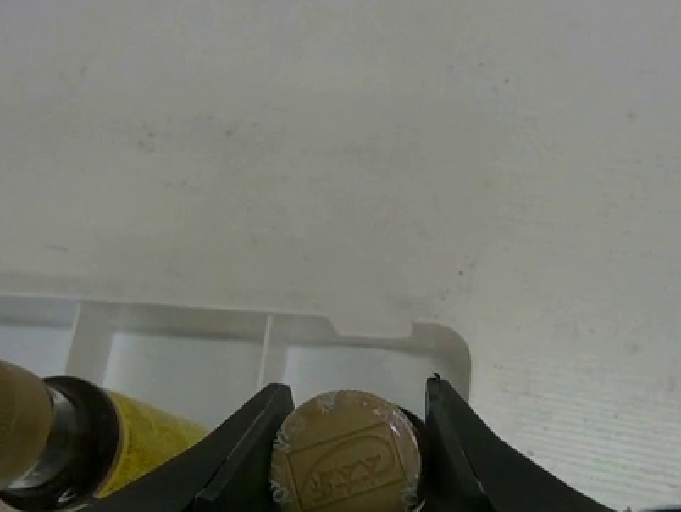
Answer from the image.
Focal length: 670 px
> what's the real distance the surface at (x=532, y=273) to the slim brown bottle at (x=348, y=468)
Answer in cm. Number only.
19.8
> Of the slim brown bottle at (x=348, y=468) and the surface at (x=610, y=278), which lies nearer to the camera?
slim brown bottle at (x=348, y=468)
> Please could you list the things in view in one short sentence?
There are black gripper fingers, a tan embossed cap, a dark bottle with a yellow label, a white divided tray and a pale surface.
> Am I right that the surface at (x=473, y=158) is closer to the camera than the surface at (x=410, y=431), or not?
No
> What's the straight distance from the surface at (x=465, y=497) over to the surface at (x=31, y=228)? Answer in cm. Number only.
30.2
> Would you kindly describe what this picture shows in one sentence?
A black two-fingered gripper is around a tan-capped object, with a dark bottle with a yellow label to the left and a white compartmented tray and pale surface beyond.
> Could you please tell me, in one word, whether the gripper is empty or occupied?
Occupied
